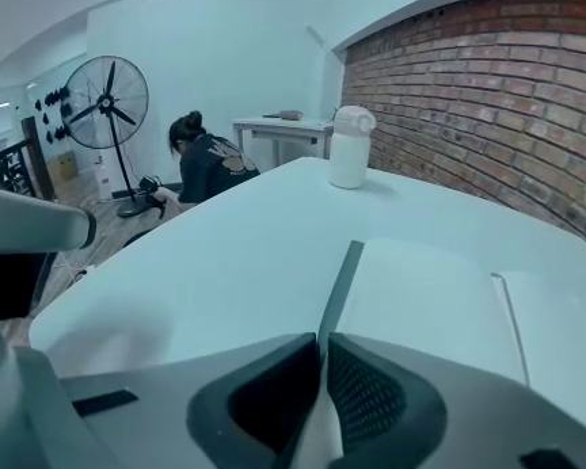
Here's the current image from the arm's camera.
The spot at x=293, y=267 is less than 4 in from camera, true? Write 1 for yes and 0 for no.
0
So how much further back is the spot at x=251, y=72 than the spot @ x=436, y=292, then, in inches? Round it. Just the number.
59
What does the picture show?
A gripper is over a white table with a white bottle on it, while a person crouches near a large fan in the background.
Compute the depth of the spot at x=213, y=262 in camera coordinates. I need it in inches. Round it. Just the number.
8
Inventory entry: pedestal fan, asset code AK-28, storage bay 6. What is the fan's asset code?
AK-28
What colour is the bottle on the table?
The bottle is white.
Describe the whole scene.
A gripper with dark fingers reaches over a white table that holds a white bottle and some flat white items. Behind the table, a person with dark hair and a dark top is bent down near a large standing fan. A brick wall runs along the right side, and the other walls are pale.
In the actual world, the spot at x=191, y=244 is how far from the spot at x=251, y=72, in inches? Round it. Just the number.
84
